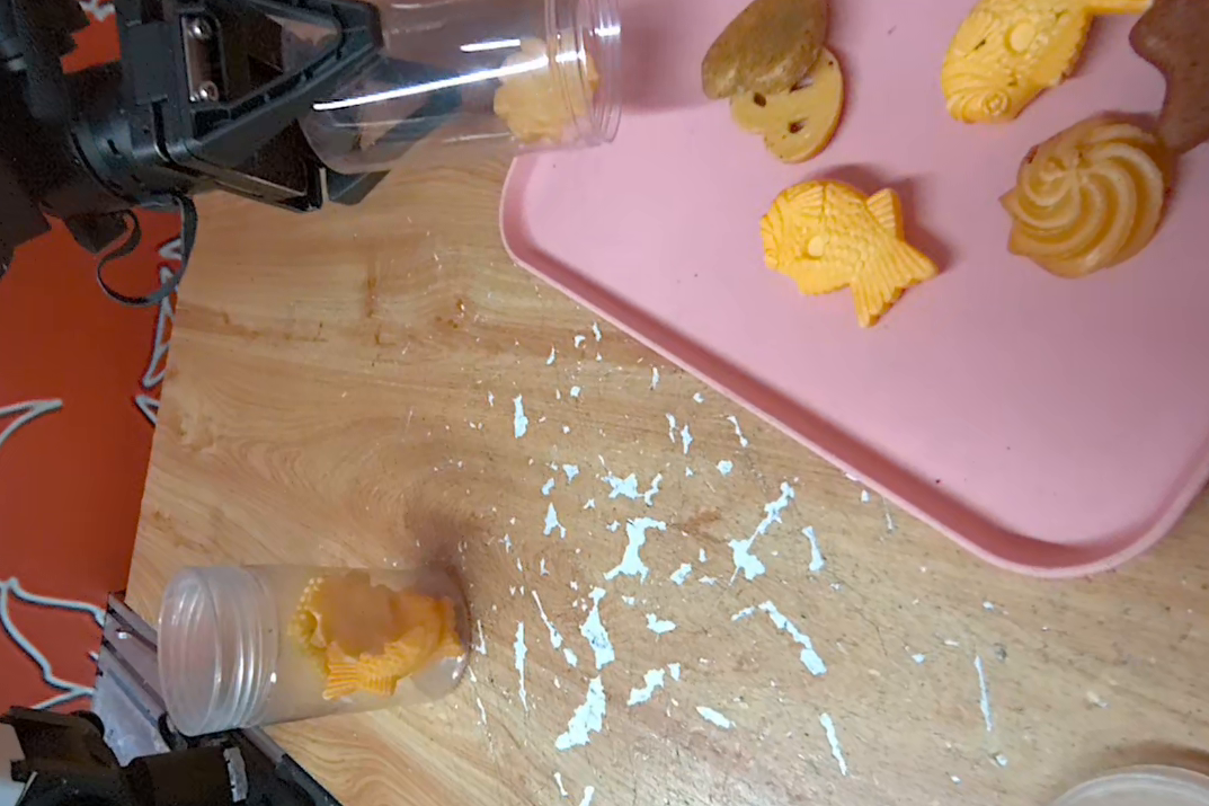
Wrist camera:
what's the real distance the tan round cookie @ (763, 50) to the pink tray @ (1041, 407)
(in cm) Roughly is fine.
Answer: 15cm.
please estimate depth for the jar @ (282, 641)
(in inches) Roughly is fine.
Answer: 12in.
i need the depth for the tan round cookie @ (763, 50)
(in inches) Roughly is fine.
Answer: 11in.
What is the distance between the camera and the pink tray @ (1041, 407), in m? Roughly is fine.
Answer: 0.23m.
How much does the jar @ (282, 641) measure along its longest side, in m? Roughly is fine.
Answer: 0.14m.
